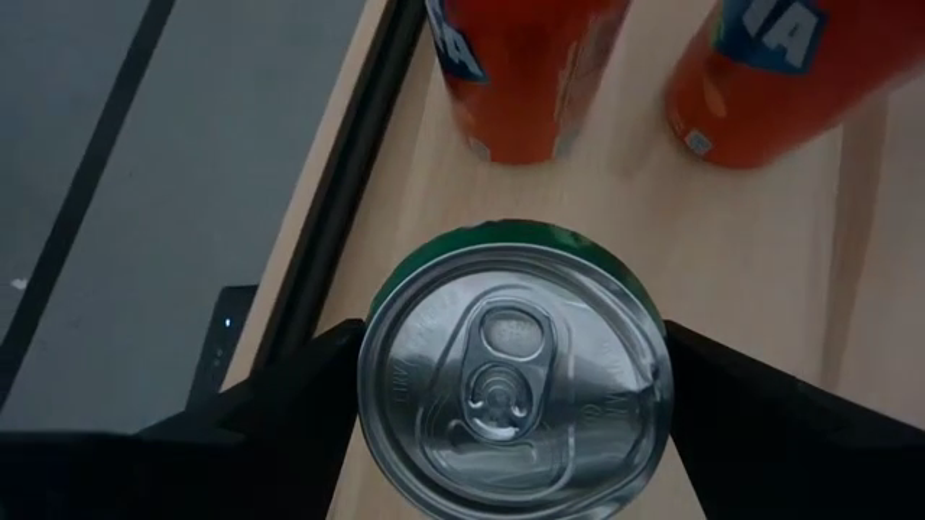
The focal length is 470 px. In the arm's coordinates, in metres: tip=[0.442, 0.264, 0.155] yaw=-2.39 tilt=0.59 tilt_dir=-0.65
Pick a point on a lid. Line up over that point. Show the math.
Lid: pixel (513, 383)
Going straight down, the gripper lands at: (508, 345)
Gap right in the picture ~ 0.002 m
Gap up in the picture ~ -0.008 m
Picture right, in the arm's axes = (cos(yaw), sin(yaw)) = (cos(-2.39), sin(-2.39)) = (-0.731, -0.683)
Picture up, in the arm's axes = (-sin(yaw), cos(yaw)) = (0.683, -0.731)
Move = gap right * picture right + gap up * picture up = 0.002 * (-0.731, -0.683) + (-0.008) * (0.683, -0.731) = (-0.007, 0.004) m
Target = tip + move = (0.442, 0.264) + (-0.007, 0.004) = (0.435, 0.268) m
Distance to move = sqrt((-0.007)**2 + 0.004**2) = 0.008 m
Lined up before the move (within 0.02 m)? 0.008 < 0.02, so yes
